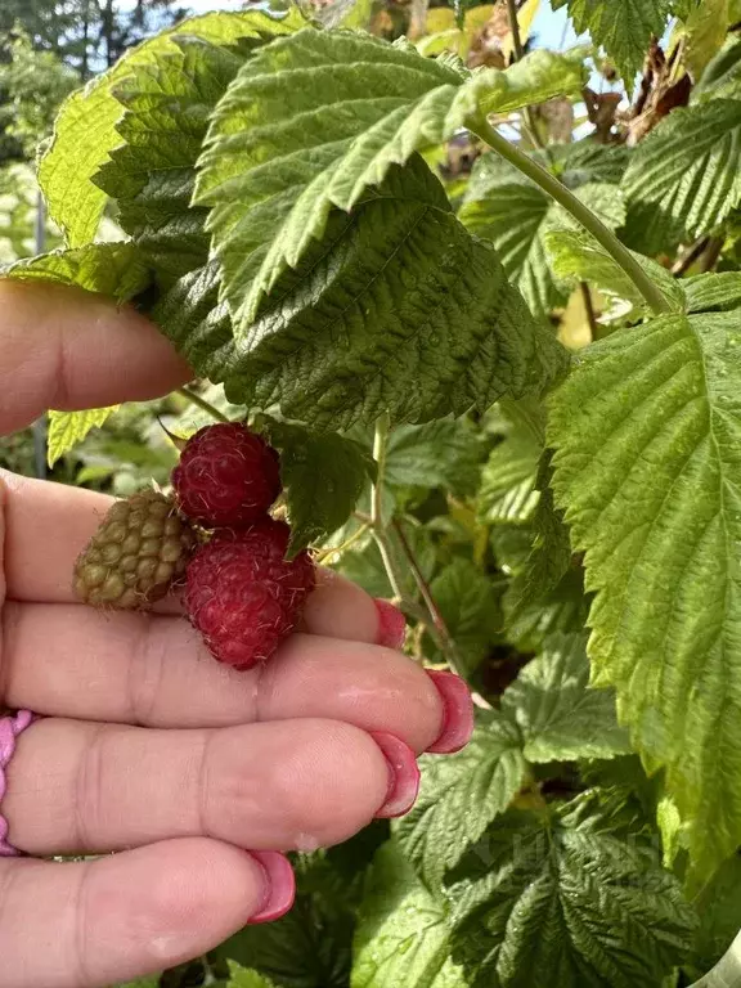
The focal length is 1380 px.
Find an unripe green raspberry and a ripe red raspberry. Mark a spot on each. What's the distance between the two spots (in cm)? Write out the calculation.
Unripe green raspberry: at (134, 553), depth: about 21.3 cm
Ripe red raspberry: at (247, 592), depth: about 20.3 cm
Offset across the image: about 1.9 cm
Depth offset = 21.3 - 20.3 = 1.0 cm
Straight-line distance = sqrt(offset across the image^2 + depth offset^2) = sqrt(1.9^2 + 1.0^2) = 2.1 cm
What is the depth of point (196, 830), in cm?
21.2
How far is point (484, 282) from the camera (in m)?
0.18
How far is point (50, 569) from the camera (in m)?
0.24
